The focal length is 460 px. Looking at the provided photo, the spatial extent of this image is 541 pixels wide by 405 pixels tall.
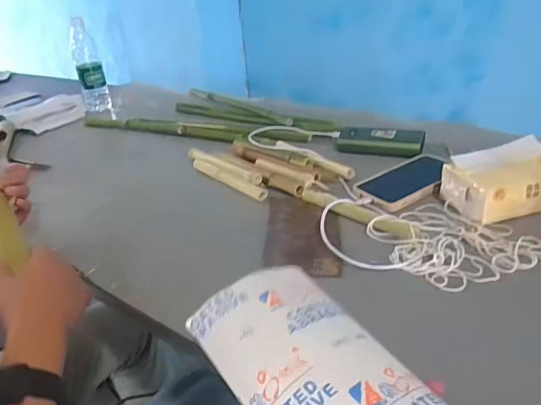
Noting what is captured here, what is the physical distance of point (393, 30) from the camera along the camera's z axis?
1381 mm

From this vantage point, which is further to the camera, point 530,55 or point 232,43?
point 232,43

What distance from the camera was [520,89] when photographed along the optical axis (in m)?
1.181

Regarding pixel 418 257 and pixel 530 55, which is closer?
pixel 418 257

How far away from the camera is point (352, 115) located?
1.056m

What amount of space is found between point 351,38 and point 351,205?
102.4 centimetres

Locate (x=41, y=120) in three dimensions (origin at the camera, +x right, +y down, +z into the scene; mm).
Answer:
(-554, -198, 1091)

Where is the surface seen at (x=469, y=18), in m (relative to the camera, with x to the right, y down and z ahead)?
(0.507, -0.472, 1.208)

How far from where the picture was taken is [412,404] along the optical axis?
0.288 m

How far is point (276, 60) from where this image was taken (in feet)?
5.645

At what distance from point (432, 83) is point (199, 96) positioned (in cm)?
67.1

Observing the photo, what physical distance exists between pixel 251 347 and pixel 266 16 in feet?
5.059

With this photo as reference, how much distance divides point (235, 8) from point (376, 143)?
3.632 ft

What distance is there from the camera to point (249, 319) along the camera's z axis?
34.3cm

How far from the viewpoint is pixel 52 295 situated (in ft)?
1.434

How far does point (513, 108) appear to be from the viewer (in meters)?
1.205

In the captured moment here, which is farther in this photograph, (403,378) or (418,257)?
(418,257)

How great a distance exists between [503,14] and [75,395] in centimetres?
126.5

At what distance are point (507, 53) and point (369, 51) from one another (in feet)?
1.354

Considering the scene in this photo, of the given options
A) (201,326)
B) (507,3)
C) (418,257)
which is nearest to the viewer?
(201,326)

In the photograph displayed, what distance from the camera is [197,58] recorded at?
1.847 meters

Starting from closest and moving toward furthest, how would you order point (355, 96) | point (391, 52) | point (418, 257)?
point (418, 257) < point (391, 52) < point (355, 96)

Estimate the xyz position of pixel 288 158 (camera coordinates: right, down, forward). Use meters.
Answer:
(0.030, -0.076, 0.791)
